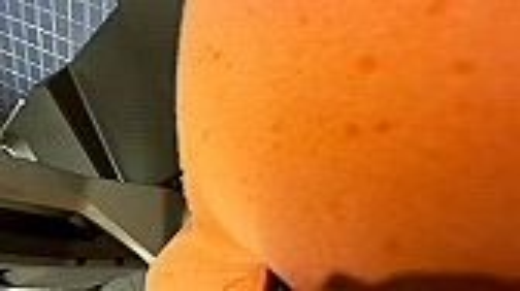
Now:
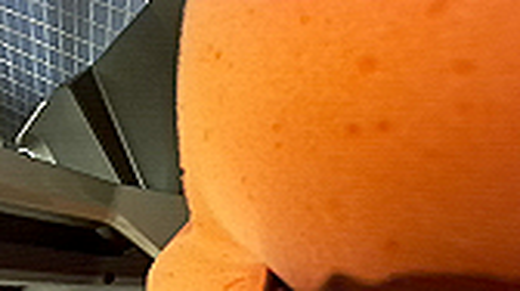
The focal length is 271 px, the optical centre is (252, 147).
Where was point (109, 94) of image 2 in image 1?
[87, 93]
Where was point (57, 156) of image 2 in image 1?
[38, 153]
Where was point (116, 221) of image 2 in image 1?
[86, 210]
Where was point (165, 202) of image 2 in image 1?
[136, 194]
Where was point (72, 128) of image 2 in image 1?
[51, 126]
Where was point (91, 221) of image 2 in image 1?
[65, 211]
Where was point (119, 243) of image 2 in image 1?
[91, 230]
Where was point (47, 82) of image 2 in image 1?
[26, 78]
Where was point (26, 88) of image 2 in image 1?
[4, 85]
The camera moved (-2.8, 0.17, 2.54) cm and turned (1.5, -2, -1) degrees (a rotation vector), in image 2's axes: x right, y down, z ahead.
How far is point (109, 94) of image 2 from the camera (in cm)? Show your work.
Same point in image 1: (87, 93)
Lens distortion: small
Without the rotation = (87, 93) rotated by (-1.5, 2, 1) degrees = (101, 99)
Shift in x = 101 − 109 = -8 px, too small to triangulate
Depth ≈ 41.9 cm
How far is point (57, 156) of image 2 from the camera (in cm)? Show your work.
Same point in image 1: (38, 153)
Lens distortion: small
Without the rotation = (38, 153) rotated by (-1.5, 2, 1) degrees = (53, 156)
Shift in x = 53 − 57 = -4 px, too small to triangulate
Depth ≈ 44.4 cm
